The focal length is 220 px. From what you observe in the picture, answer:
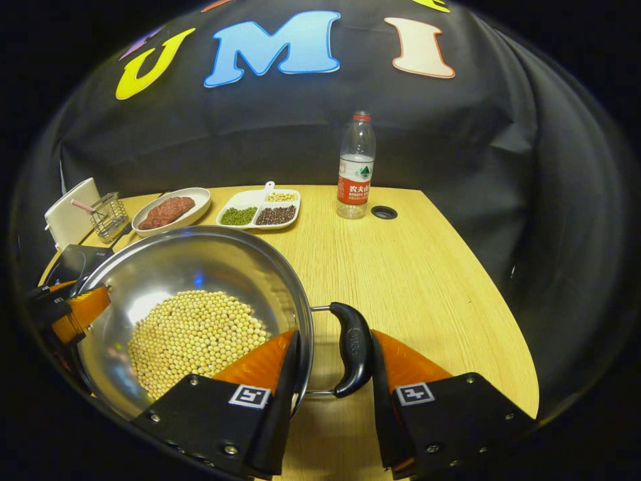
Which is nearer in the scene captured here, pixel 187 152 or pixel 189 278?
pixel 189 278

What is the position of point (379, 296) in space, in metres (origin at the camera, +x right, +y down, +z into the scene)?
(0.072, 0.079, 0.247)

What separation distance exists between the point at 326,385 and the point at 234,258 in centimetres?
17.4

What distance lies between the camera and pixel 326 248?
33.2cm

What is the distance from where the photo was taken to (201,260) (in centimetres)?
22.7

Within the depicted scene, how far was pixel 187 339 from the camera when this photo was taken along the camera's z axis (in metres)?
0.169

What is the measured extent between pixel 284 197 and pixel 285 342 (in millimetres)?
388

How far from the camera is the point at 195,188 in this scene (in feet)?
1.589

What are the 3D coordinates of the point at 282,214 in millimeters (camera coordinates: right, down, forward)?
(-73, -57, 396)

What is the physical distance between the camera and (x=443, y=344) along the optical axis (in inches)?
7.06

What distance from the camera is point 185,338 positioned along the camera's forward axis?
17.0 cm

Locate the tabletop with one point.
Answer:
(407, 267)

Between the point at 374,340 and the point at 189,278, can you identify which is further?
the point at 189,278

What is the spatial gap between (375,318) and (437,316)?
77 millimetres

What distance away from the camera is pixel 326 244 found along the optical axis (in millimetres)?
340

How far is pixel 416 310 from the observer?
0.734 ft

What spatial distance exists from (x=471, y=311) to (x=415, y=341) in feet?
0.318

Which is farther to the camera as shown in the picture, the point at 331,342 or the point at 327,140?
the point at 327,140
